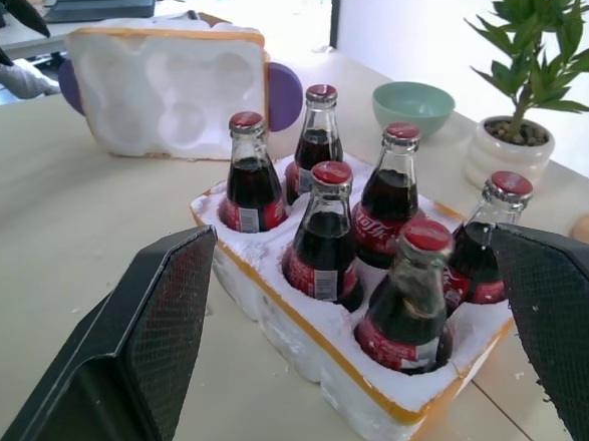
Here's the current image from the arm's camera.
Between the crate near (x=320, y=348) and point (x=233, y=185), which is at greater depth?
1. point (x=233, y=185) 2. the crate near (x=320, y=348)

1.

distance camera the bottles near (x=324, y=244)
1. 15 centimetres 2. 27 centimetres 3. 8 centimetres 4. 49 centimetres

2.

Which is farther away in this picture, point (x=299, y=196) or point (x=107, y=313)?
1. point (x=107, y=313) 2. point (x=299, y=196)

2.

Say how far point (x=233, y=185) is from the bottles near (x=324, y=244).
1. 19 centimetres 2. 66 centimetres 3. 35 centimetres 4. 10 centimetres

4.

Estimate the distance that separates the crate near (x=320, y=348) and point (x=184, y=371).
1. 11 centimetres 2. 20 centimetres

2.

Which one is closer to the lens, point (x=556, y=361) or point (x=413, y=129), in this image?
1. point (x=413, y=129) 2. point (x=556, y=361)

2.

